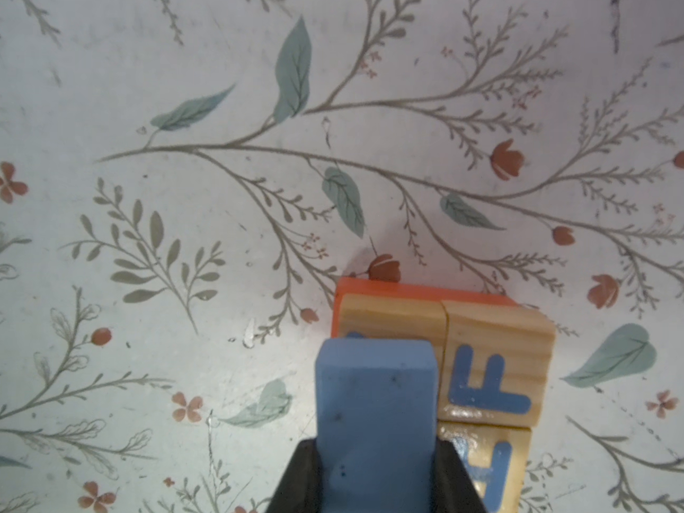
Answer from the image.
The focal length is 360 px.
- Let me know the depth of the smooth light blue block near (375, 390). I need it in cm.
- Looks like 8 cm.
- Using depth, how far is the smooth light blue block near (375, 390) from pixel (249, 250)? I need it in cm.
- They're about 7 cm apart.
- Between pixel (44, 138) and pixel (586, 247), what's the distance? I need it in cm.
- 18 cm or so.
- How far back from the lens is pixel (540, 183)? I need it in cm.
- Its depth is about 11 cm.
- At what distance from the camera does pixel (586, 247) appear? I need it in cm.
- Roughly 11 cm.
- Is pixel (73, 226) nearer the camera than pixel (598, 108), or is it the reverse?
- Looks like pixel (598, 108).
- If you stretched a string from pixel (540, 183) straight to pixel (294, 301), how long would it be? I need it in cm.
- Estimated: 9 cm.
